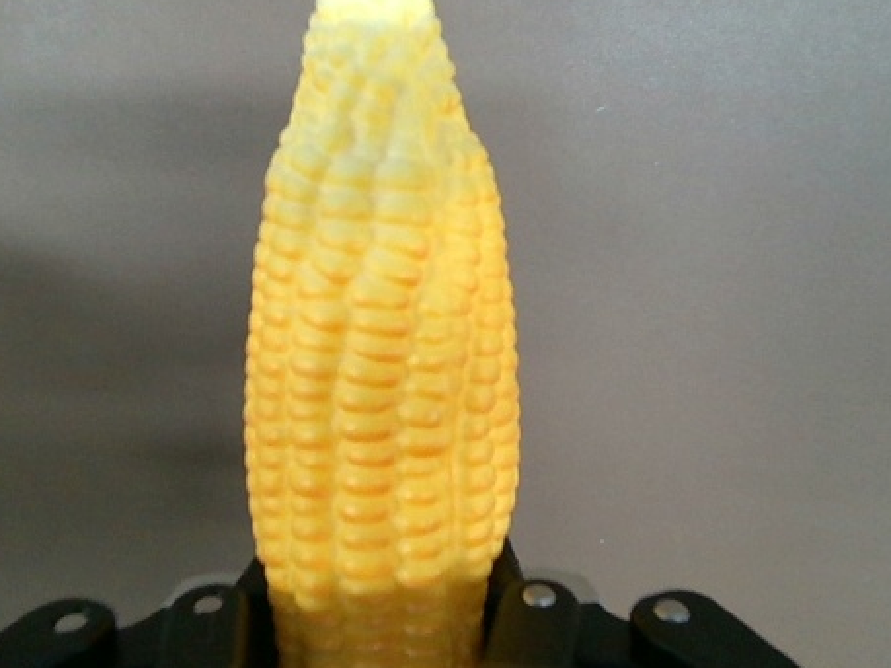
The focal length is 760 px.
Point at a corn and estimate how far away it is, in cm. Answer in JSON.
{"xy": [383, 361], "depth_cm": 10.8}
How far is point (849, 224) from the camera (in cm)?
32.9
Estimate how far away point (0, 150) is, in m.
0.353
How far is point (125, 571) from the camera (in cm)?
40.9
